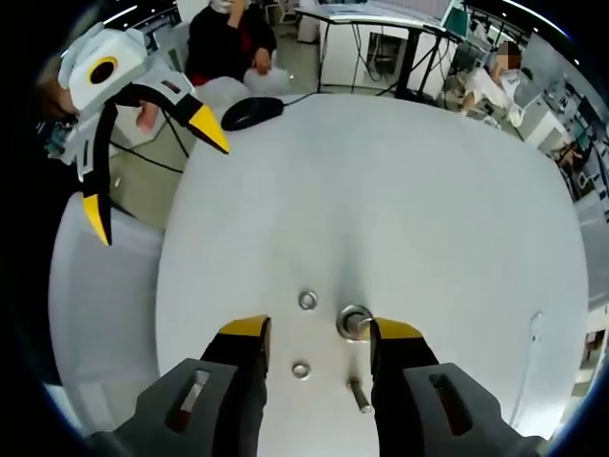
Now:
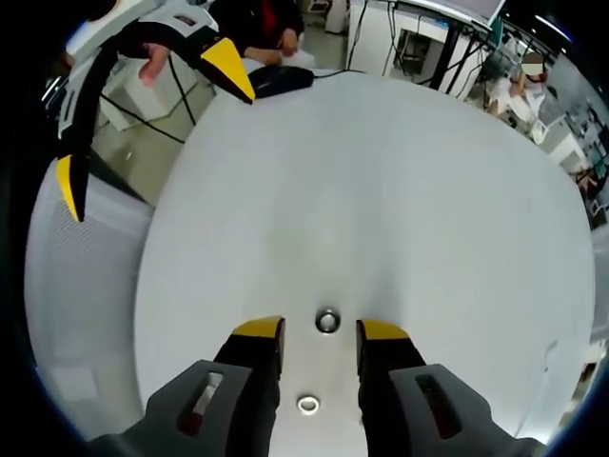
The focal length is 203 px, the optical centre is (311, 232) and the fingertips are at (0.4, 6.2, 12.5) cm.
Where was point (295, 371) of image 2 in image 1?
[289, 344]
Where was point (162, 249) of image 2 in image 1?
[176, 263]
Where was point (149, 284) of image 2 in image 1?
[168, 293]
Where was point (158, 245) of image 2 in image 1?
[170, 261]
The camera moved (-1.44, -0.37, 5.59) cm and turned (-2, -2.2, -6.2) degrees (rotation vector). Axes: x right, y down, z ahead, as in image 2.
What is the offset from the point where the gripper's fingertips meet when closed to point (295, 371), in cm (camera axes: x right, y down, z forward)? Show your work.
Same point in image 1: (289, 344)
Lens distortion: too large to triangulate
Estimated depth ≈ 13.1 cm
Right of the camera ≈ -1.3 cm
Down from the camera ≈ 10.8 cm
Offset = (right, down, depth) − fingertips = (-1.3, 10.8, 13.1) − (0.4, 6.2, 12.5) = (-1.7, 4.6, 0.6) cm
Between the fingers? no
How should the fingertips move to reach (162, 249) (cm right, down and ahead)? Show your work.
Same point in image 1: (176, 263)
Lens distortion: too large to triangulate
Estimated depth ≈ 16.9 cm
Right of the camera ≈ -15.6 cm
Down from the camera ≈ 1.8 cm
Offset = (right, down, depth) − fingertips = (-15.6, 1.8, 16.9) − (0.4, 6.2, 12.5) = (-16.0, -4.4, 4.4) cm
Between the fingers? no
